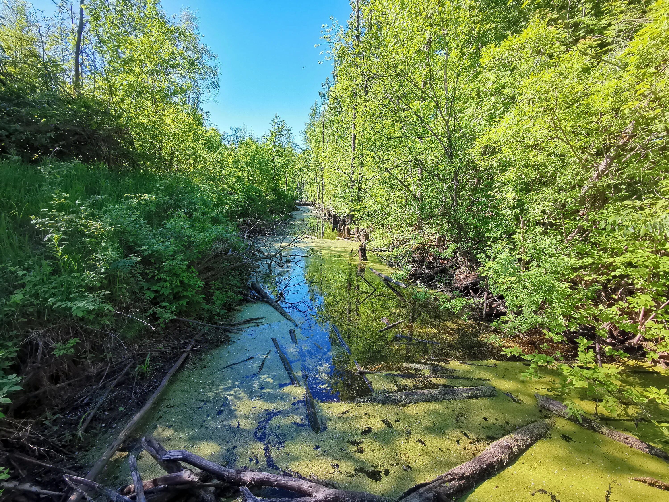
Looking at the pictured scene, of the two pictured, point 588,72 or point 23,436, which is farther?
point 588,72

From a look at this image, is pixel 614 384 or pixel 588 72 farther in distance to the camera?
pixel 588 72

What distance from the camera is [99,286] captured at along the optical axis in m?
2.67

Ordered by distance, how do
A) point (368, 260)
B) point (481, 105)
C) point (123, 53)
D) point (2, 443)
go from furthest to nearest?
point (368, 260) → point (123, 53) → point (481, 105) → point (2, 443)

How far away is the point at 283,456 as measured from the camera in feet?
6.64

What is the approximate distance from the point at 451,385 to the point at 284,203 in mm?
19767

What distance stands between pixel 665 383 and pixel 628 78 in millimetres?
3624

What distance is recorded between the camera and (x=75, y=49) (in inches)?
239

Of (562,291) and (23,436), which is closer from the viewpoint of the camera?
(23,436)

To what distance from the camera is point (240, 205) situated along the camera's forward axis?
10.8m

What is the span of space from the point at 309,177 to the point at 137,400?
26.8m

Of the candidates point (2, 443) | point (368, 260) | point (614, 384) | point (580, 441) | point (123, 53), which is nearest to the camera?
point (2, 443)

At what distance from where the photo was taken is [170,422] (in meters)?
2.29

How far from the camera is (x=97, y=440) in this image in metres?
2.03

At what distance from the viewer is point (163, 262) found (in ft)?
11.0

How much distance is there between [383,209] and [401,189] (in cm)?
88

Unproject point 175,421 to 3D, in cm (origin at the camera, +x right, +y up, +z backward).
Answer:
(-153, -164, -231)

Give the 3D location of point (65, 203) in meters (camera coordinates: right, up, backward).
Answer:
(-3.29, 0.58, -2.94)

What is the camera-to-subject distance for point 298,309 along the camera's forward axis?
5062 millimetres

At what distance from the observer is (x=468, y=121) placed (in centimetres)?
495

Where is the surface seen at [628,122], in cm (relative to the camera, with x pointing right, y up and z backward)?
(327, 142, -267)

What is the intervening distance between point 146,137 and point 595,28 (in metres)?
10.7

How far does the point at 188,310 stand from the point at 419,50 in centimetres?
616
